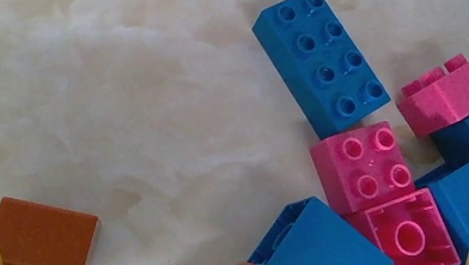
If the arm must stay on the far side of the brown brick at x=47, y=238 from the blue block at x=327, y=262, which side of the brown brick at x=47, y=238 should it be on, left or right?
(a) left
(b) right
a
To check whether a tray fits between them, you run a ruler from the brown brick at x=47, y=238 toward the blue block at x=327, y=262. Which way in the picture does it point, left or right?
(a) right
(b) left
a
Judging by the camera image, is 'the gripper is not to the left of the pink four-stud brick at x=369, y=166' true or false?
(a) true
(b) false
b
